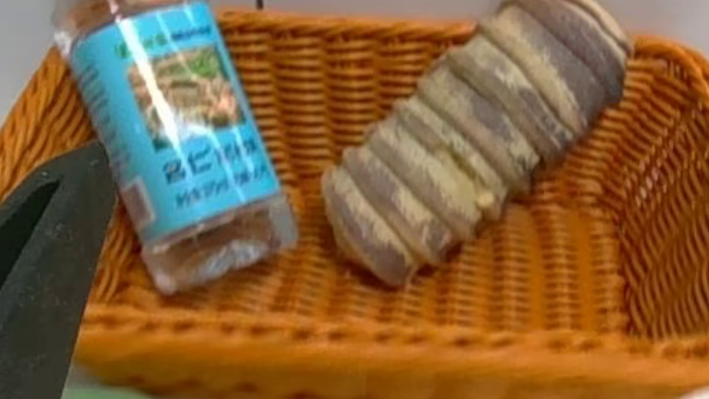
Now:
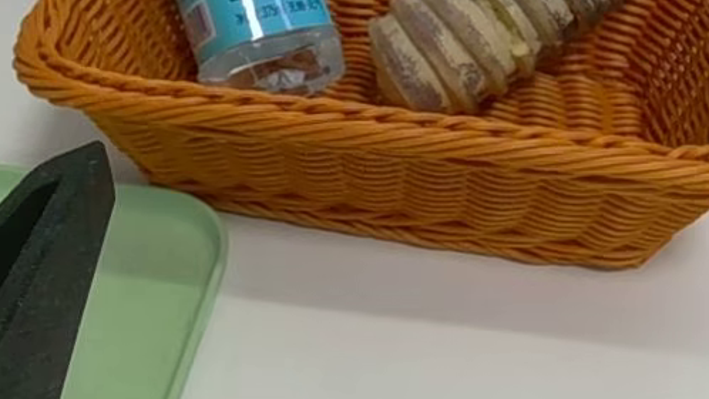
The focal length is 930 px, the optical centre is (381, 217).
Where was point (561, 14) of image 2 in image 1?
[526, 158]
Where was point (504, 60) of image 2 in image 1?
[468, 212]
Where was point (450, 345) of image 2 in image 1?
out of view
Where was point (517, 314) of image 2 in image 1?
out of view
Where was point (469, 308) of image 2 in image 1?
out of view
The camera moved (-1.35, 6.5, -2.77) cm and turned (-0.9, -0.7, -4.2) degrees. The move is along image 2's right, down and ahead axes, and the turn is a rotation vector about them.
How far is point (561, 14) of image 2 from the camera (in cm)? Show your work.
Same point in image 1: (526, 158)
Lens distortion: small
Without the rotation = (526, 158) rotated by (0.9, 0.7, 4.2) degrees = (542, 154)
Disparity in y = 154 - 14 = 140 px
Pixels from centre = 154 - 217 = -63 px
Depth = (focal length * move down - pixels from centre * move ahead) / disparity = (930 * 6.5 - (-63) * (-2.77)) / 140 = (6045 - 174.51) / 140 = 5870.49 / 140 = 41.9 cm
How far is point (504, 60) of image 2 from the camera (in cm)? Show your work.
Same point in image 1: (468, 212)
Lens distortion: small
Without the rotation = (468, 212) rotated by (0.9, 0.7, 4.2) degrees = (480, 204)
Disparity in y = 204 - 60 = 144 px
Pixels from centre = 204 - 217 = -13 px
Depth = (focal length * move down - pixels from centre * move ahead) / disparity = (930 * 6.5 - (-13) * (-2.77)) / 144 = (6045 - 36.01) / 144 = 6008.99 / 144 = 41.7 cm
